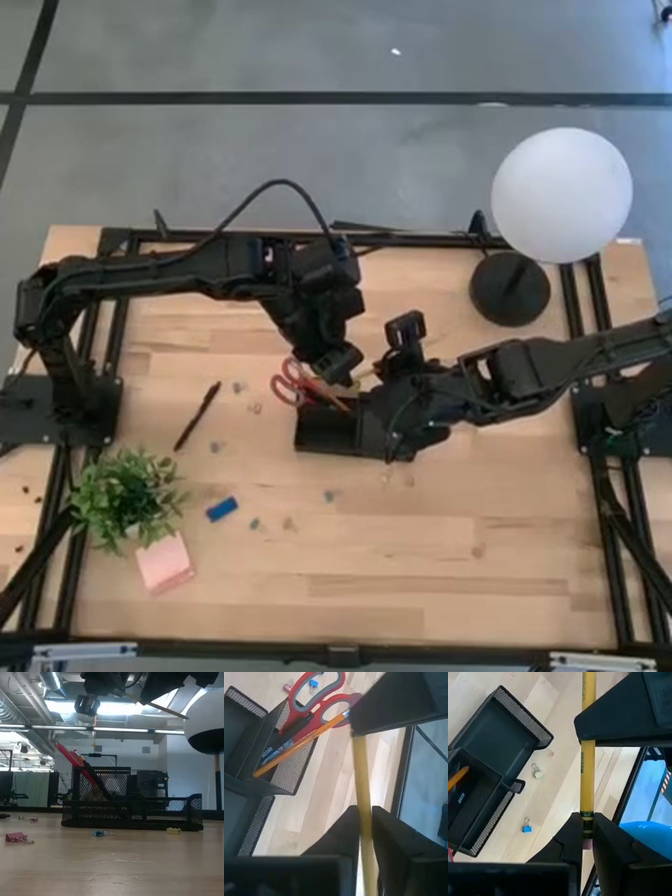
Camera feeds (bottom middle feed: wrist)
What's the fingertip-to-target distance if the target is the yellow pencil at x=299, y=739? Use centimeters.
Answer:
Approximately 17.3 cm.
